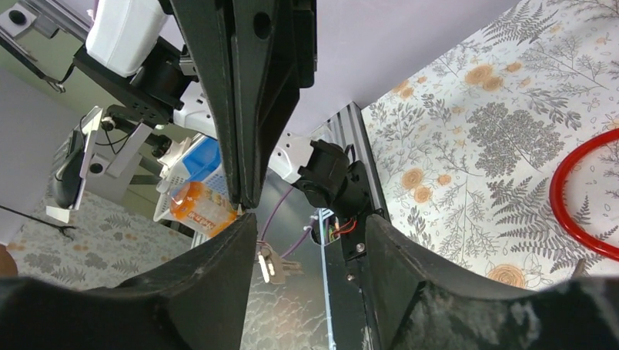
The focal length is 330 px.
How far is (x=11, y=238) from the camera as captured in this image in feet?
5.55

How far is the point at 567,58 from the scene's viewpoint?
1.557 ft

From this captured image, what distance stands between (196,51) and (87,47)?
0.33 m

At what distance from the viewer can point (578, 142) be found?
15.76 inches

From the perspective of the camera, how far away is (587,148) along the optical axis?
0.38 metres

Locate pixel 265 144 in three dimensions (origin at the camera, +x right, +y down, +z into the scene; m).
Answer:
(-0.023, -0.016, 0.171)

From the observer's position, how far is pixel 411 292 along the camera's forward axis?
3.13 inches

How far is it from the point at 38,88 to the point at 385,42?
2.42m

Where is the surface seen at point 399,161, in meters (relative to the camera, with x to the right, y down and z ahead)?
(0.159, -0.024, 0.589)

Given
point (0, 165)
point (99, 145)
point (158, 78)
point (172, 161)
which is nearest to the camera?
point (158, 78)

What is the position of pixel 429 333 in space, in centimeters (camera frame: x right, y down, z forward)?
(2.5, 3.3, 6.7)

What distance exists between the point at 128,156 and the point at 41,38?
0.28 meters

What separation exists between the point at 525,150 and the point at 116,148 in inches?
30.28

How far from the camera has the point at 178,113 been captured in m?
0.45

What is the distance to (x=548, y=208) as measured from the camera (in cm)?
38.2

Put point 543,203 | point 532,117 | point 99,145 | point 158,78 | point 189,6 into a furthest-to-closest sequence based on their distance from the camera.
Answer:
point 99,145, point 532,117, point 158,78, point 543,203, point 189,6

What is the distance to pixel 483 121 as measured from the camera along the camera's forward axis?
51.4cm

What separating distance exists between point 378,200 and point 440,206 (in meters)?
0.11

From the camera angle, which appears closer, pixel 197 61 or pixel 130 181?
pixel 197 61

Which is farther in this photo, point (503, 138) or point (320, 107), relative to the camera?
point (320, 107)

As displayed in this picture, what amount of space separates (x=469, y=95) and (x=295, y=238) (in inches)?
16.13

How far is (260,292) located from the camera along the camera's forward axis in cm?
63.8

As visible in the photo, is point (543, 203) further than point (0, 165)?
No
